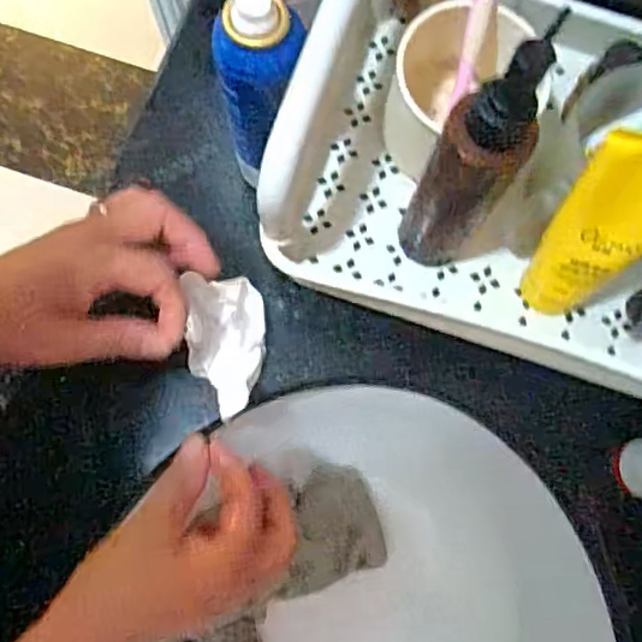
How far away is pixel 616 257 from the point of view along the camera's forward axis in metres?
0.349

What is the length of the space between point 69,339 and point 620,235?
0.285 m

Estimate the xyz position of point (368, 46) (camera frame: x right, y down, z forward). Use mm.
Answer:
(31, -182, 451)

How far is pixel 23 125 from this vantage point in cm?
126.4

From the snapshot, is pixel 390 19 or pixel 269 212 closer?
pixel 269 212

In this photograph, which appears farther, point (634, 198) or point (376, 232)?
point (376, 232)

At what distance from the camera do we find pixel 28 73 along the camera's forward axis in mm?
1280

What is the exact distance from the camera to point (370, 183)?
43.6 cm

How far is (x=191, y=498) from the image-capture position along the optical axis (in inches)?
13.96

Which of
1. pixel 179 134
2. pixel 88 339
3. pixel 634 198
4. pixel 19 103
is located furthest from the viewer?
pixel 19 103

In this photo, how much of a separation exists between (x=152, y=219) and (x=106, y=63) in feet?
3.511

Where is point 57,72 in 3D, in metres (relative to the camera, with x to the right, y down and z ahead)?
(-0.498, -0.469, 1.285)

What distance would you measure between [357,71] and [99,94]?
1.001 metres

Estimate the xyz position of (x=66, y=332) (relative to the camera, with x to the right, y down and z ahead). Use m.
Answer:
(-0.132, 0.006, 0.354)

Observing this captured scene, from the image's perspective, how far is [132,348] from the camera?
1.209 ft

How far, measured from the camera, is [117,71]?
130.5 cm

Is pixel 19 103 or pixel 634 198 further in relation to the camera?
pixel 19 103

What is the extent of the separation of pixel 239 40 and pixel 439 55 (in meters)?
0.165

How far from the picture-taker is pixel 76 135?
50.67 inches

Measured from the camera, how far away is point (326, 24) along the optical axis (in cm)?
34.7

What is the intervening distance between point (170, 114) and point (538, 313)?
290 millimetres

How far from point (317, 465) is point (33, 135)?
39.86 inches

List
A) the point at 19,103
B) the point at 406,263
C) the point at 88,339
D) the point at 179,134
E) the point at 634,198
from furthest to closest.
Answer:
the point at 19,103, the point at 179,134, the point at 406,263, the point at 88,339, the point at 634,198
